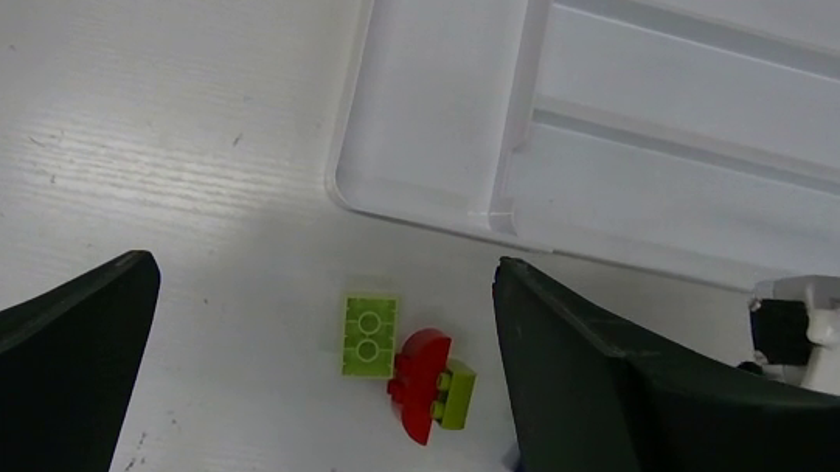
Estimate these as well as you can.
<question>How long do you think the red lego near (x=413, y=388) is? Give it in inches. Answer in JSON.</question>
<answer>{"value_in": 2.3}</answer>
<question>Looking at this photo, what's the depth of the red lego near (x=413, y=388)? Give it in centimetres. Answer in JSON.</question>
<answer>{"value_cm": 34.6}</answer>
